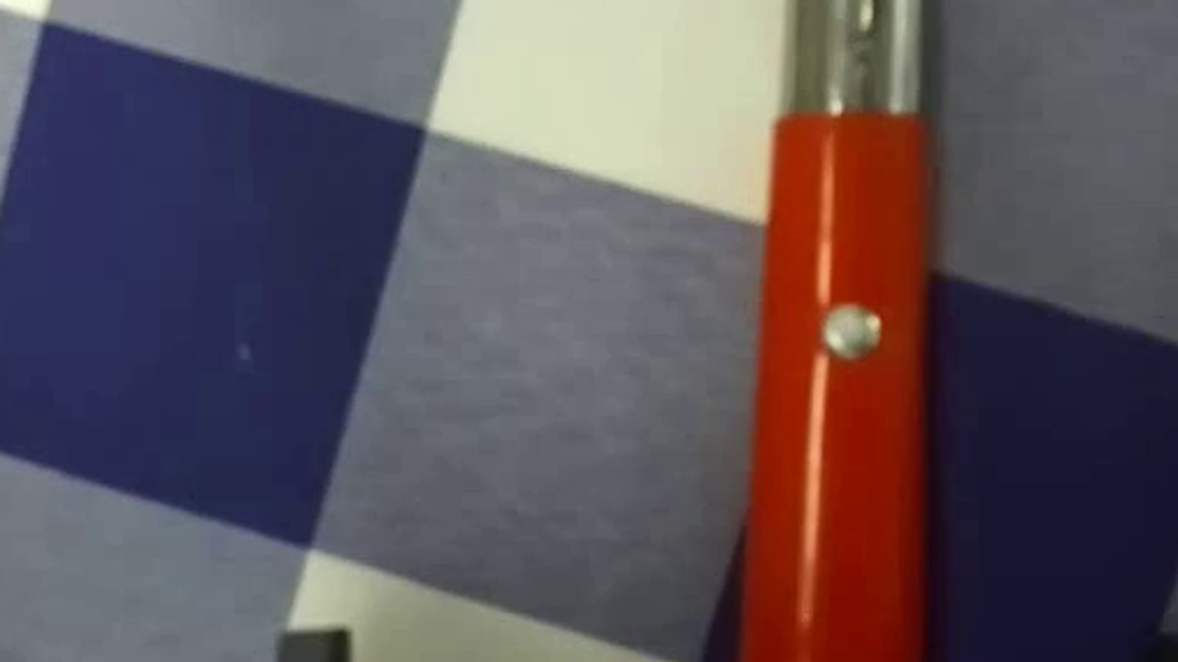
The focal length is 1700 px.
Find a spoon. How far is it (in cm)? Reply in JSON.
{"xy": [842, 384], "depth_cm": 15.2}
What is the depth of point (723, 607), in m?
0.17
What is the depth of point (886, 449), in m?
0.15
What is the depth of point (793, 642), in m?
0.15
